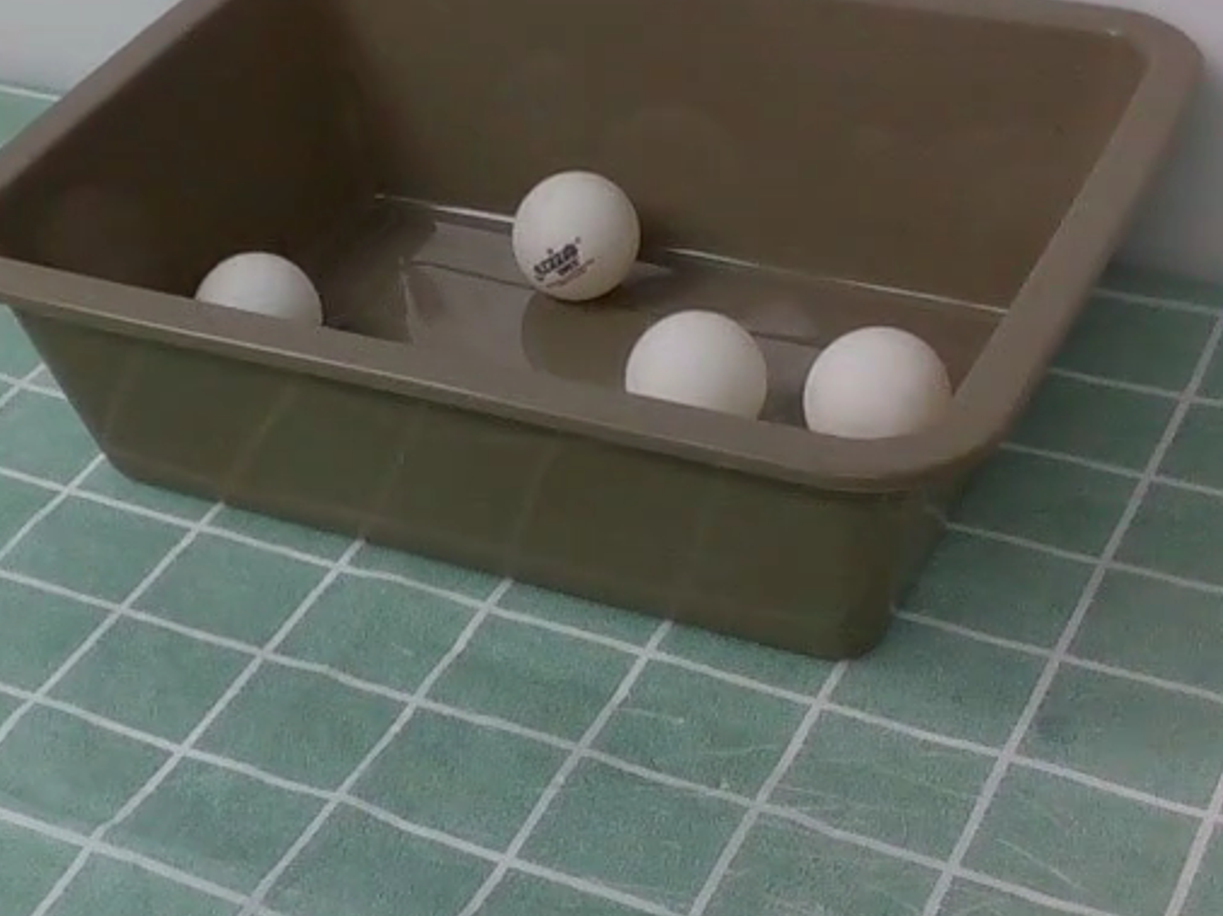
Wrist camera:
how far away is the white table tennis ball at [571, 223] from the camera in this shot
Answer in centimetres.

About 69.1 centimetres.

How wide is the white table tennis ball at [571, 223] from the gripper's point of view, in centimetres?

About 4.0 centimetres.

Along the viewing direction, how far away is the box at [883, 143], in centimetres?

About 67.5 centimetres.

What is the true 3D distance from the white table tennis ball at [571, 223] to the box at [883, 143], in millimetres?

About 98 millimetres.

